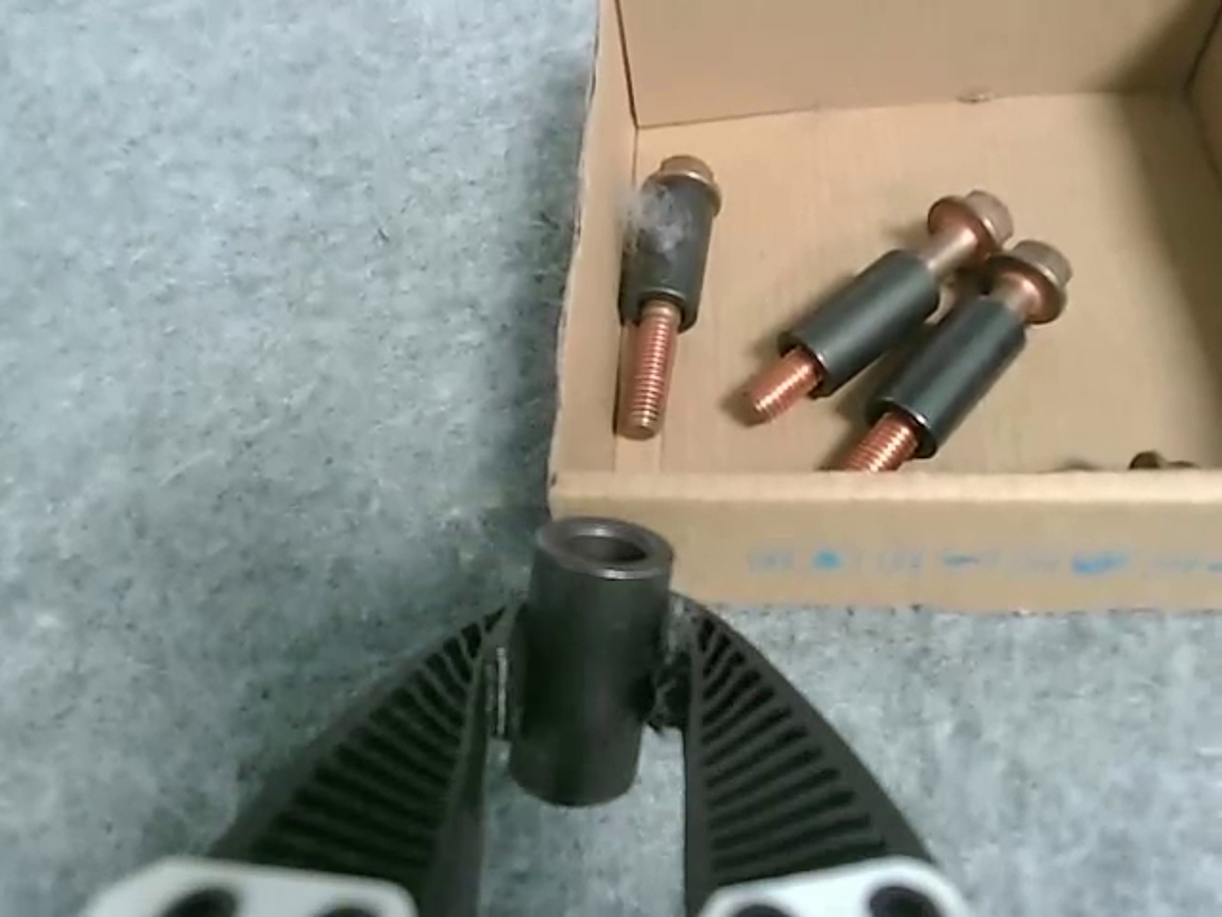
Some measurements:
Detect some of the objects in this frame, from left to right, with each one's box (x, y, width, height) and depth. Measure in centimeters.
1. cardboard box: [550, 0, 672, 609]; 23.2 cm
2. copper bolt: [619, 300, 63, 139]; 19.4 cm
3. copper bolt: [743, 191, 271, 231]; 19.2 cm
4. copper bolt: [840, 413, 80, 61]; 17.5 cm

